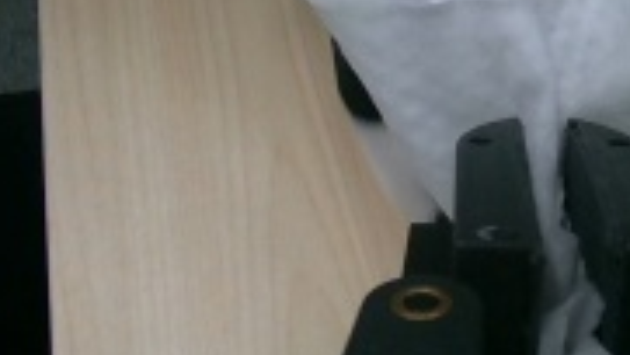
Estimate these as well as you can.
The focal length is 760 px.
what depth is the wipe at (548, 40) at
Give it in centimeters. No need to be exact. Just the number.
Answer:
12
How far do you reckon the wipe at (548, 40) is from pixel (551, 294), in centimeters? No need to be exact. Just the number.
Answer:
5
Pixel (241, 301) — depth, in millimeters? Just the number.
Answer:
224
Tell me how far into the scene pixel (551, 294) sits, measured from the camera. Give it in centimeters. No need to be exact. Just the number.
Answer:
9
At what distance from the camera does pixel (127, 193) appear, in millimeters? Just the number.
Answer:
243
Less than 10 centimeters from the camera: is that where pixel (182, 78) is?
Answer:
no
